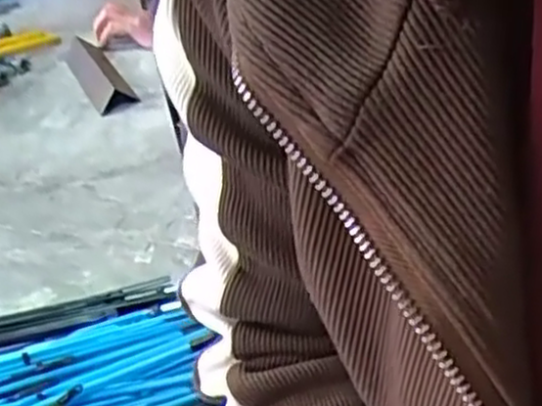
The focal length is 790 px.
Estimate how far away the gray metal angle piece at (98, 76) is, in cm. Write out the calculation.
Edges: (73, 37), (124, 103)
True span ~ 10.6 cm
Span in the image = sqrt((124 - 73)**2 + (103 - 37)**2) = 83 px
Distance from the camera = focal length * true span / span in the image = 790 * 10.6 / 83 = 100.9 cm
